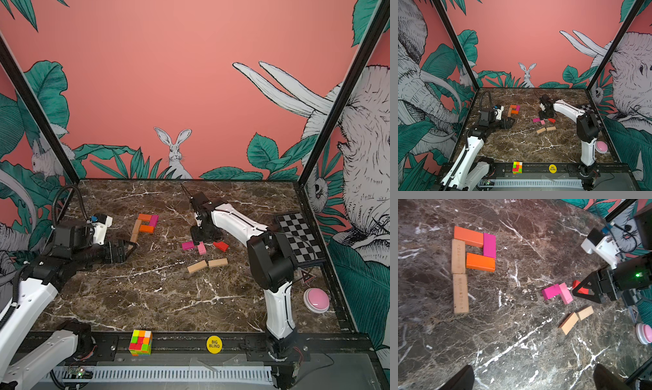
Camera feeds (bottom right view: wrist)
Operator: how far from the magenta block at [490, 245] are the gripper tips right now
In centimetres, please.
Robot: about 28.9 cm
